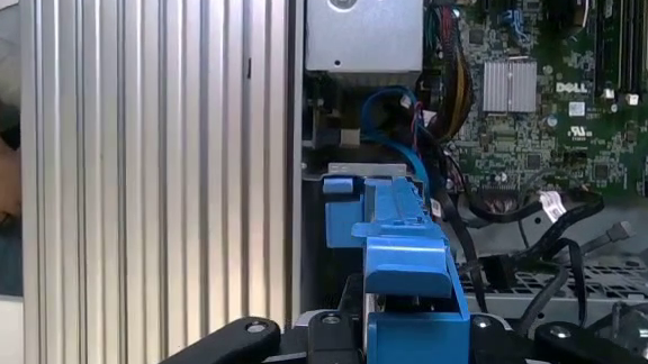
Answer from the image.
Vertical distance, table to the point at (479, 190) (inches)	0.8
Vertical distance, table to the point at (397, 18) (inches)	6.4
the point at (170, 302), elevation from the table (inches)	0.0
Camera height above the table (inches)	15.9
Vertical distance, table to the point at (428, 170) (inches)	3.8
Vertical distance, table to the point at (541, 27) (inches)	0.7
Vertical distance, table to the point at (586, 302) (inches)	4.0
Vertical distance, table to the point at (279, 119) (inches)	0.0
